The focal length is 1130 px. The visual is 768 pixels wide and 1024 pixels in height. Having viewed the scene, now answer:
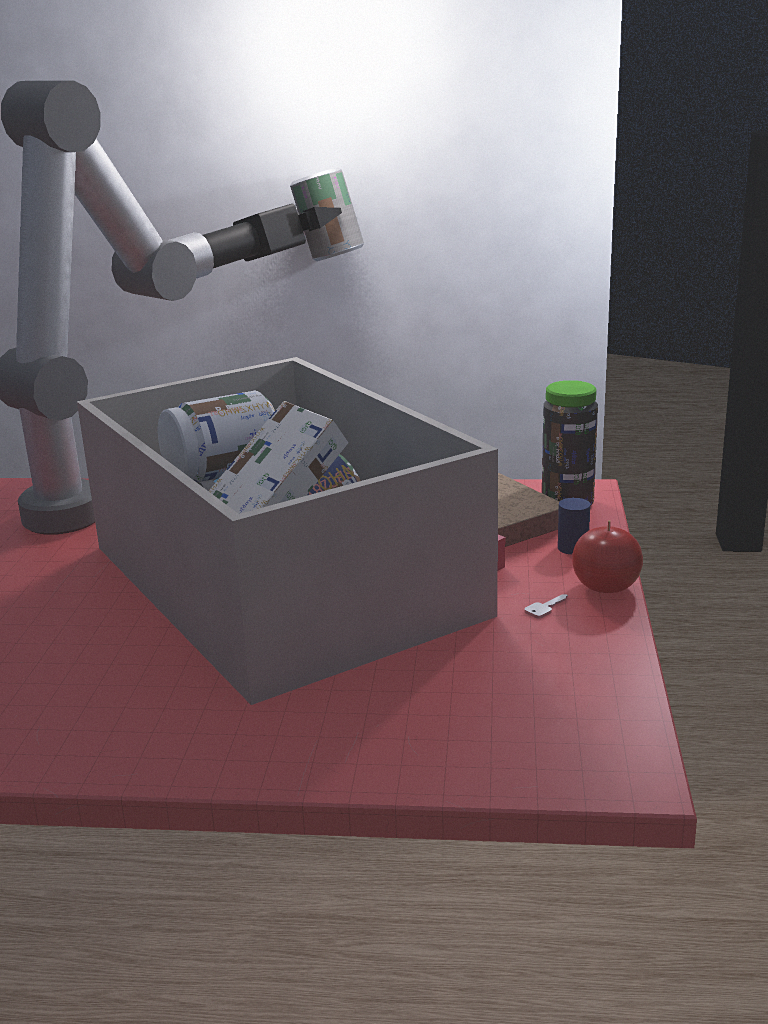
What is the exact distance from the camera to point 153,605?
3.690ft

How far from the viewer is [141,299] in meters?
1.674

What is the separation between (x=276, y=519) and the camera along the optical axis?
0.908m

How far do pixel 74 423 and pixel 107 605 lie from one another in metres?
0.709

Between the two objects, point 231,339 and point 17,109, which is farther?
point 231,339

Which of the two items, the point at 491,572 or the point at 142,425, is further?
the point at 142,425

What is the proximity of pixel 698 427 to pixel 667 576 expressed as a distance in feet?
3.658

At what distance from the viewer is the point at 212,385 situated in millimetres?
1251

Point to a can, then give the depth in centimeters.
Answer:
[338, 228], 152.5 centimeters

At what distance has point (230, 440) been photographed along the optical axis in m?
1.082

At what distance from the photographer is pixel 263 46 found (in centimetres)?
151.6

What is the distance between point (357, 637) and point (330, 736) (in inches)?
4.38

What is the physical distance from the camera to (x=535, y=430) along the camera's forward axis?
1.697 m

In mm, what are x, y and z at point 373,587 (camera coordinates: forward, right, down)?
(985, -9, 66)

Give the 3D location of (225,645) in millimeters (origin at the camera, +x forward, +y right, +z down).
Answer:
(973, -136, 115)

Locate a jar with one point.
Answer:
(211, 432)

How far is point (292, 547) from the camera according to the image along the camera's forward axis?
3.035 feet

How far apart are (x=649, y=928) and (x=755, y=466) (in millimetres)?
1401

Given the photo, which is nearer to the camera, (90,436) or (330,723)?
(330,723)
